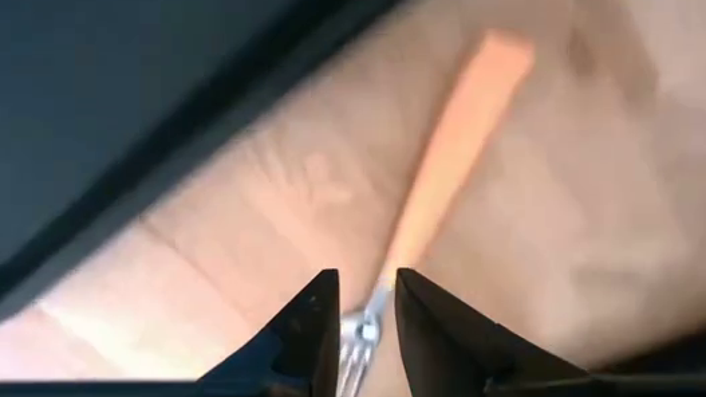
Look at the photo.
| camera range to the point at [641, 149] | 16.7 cm |
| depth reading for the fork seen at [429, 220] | 18.5 cm |
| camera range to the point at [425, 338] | 8.7 cm |
